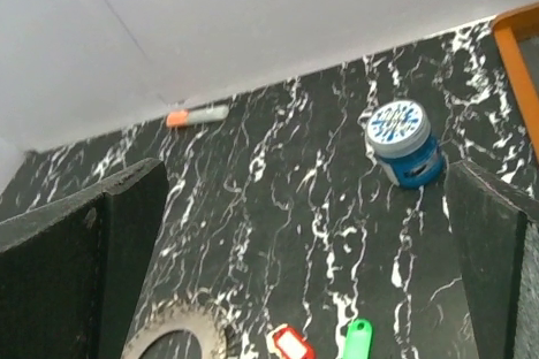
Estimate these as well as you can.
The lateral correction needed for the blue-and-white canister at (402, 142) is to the right.
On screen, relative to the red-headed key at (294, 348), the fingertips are higher.
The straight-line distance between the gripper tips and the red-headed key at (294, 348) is 0.356 m.
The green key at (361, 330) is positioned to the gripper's right.
